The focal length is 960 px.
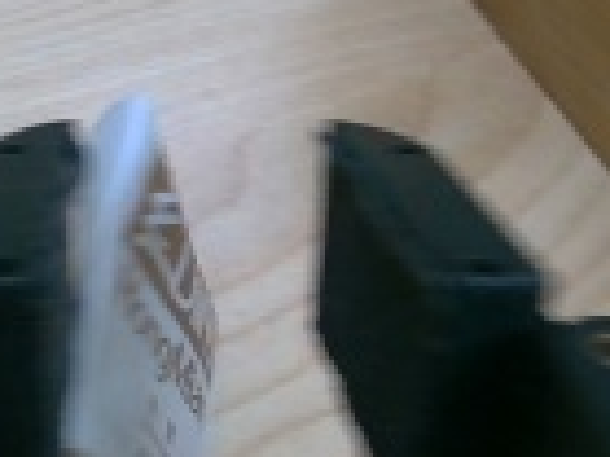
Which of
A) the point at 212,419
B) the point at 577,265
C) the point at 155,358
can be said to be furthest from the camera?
the point at 577,265

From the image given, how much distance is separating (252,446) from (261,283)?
0.101ft

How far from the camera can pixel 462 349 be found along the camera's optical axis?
0.275ft

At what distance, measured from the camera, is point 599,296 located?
20.7 cm

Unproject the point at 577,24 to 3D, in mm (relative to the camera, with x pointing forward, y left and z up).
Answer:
(221, -58, 44)

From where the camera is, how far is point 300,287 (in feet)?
0.593

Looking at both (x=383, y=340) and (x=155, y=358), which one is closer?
(x=383, y=340)

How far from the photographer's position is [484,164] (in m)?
0.214

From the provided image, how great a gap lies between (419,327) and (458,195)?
0.018 meters

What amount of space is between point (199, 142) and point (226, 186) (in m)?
0.011

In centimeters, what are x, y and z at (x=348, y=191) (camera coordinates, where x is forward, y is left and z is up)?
(10.1, -0.4, 0.4)

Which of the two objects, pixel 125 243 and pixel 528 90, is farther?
pixel 528 90

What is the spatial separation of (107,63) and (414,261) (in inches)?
4.74

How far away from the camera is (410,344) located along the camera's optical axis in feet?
0.286

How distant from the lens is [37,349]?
7.8 cm

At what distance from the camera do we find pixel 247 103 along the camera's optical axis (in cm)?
19.7

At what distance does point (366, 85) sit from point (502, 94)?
3.4 cm

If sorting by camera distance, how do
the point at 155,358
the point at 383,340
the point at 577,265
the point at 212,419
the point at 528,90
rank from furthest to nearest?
the point at 528,90
the point at 577,265
the point at 212,419
the point at 155,358
the point at 383,340

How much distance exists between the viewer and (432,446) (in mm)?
87

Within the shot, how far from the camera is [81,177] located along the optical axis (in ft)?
0.331

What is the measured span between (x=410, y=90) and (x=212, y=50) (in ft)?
0.149

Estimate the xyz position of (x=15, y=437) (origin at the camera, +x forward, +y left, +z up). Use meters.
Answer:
(0.080, 0.025, -0.018)
